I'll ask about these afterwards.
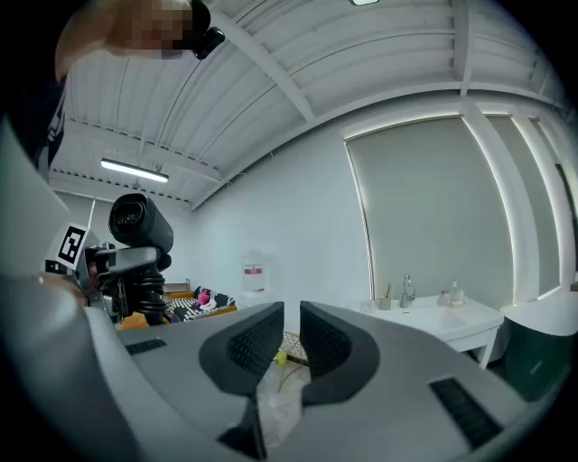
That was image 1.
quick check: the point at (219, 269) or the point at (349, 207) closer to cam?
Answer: The point at (349, 207).
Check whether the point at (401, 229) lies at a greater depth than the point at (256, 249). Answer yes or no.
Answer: No.
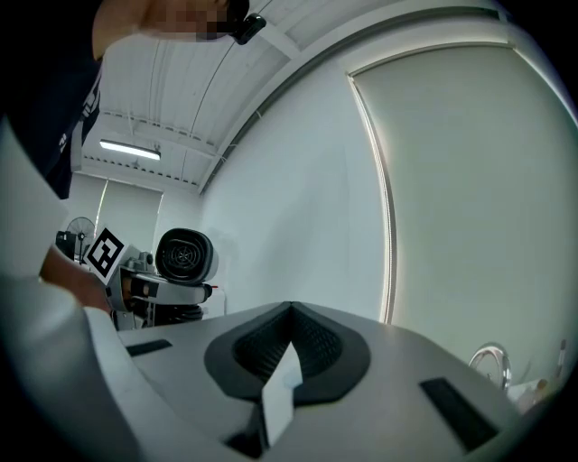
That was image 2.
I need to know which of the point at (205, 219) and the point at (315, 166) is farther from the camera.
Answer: The point at (205, 219).
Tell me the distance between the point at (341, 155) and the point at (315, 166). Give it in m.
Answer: Approx. 0.13 metres.
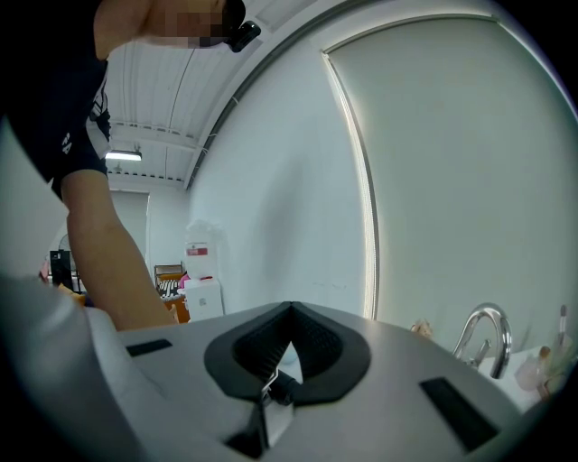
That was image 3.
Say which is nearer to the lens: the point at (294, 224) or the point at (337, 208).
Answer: The point at (337, 208).
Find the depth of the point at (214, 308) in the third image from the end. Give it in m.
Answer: Approx. 2.00 metres.
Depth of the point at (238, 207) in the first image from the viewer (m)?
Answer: Approx. 2.18 metres.
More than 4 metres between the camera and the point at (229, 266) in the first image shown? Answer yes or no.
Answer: No.
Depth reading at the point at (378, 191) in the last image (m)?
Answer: Approx. 0.42 metres.
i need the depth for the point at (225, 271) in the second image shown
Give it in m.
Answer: Approx. 1.11 metres.
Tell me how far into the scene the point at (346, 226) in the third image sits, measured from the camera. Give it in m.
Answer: Approx. 0.38 metres.
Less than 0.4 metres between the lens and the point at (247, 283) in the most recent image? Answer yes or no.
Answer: No.
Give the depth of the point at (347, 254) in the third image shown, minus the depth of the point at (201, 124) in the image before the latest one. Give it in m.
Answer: -1.12 metres.
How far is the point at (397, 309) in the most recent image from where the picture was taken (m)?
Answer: Approx. 0.35 metres.
